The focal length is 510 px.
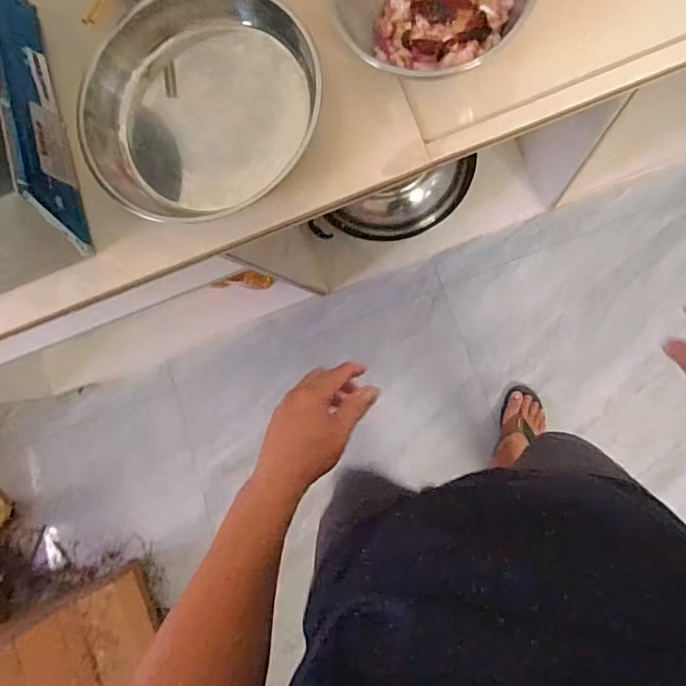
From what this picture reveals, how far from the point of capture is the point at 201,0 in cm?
57.5

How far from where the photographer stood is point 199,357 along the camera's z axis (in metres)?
1.433

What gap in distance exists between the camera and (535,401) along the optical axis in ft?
4.153

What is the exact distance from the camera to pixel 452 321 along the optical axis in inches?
52.22

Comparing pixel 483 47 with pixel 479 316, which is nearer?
pixel 483 47

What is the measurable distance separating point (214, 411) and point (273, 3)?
109.8 cm

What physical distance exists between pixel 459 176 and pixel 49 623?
1286mm

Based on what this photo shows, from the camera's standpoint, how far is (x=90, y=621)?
4.022ft

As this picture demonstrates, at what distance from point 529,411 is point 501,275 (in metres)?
0.347

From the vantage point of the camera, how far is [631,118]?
1.087m

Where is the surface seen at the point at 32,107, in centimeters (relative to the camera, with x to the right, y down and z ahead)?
(-36.8, -28.5, 60.8)

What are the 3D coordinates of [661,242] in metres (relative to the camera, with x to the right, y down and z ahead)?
(0.799, -0.254, 1.195)

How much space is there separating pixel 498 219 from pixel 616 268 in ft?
1.036

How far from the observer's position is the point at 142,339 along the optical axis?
1.502 meters

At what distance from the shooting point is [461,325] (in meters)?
1.322

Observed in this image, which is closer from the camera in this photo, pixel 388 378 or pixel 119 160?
pixel 119 160

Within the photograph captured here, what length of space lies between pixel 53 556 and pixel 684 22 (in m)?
1.840

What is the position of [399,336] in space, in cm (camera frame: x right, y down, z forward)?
(15.5, -2.6, 134.0)

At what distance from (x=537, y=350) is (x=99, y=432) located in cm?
124.4

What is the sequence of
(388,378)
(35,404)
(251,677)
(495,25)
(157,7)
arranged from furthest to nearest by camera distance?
(35,404), (388,378), (157,7), (495,25), (251,677)

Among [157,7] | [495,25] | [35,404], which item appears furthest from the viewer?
[35,404]

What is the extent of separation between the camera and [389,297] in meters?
1.328
